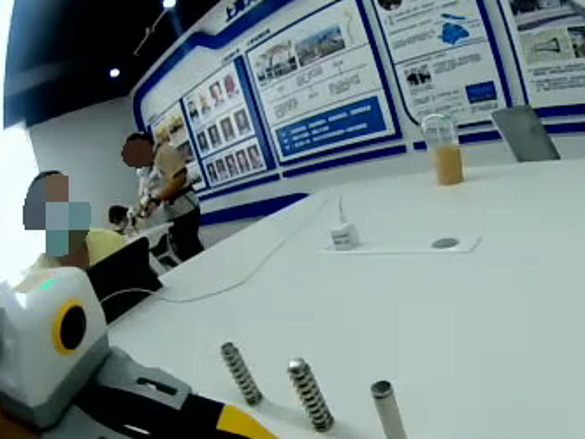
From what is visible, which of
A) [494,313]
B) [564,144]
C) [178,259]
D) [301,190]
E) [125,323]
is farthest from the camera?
[301,190]

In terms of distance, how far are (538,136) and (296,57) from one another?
200.6 centimetres

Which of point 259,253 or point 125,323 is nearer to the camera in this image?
point 125,323

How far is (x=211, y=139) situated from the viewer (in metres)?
3.717

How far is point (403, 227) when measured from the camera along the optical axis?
620mm

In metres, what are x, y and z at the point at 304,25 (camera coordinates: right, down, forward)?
(0.040, -1.454, 2.489)

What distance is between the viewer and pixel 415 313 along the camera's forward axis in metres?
0.340

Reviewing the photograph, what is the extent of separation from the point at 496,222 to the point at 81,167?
16.373 feet

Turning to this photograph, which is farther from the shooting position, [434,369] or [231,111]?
[231,111]

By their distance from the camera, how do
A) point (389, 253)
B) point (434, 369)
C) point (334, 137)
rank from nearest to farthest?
1. point (434, 369)
2. point (389, 253)
3. point (334, 137)

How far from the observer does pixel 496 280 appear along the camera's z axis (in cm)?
34.2

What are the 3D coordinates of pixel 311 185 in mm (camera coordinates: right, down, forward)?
(155, -284, 3052)

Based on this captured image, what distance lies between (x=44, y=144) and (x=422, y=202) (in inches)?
192.79

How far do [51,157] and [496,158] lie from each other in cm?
485.1

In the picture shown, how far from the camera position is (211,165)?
3.884 metres

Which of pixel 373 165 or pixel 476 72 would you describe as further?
pixel 373 165

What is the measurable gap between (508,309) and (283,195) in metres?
3.069

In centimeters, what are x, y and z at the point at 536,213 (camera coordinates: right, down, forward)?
(37.3, -2.2, 48.3)

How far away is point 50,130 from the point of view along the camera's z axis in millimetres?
4029

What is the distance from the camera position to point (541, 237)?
39.8 cm

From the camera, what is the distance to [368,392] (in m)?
0.252

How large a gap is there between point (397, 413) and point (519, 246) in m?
0.326

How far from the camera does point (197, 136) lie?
3.869 m
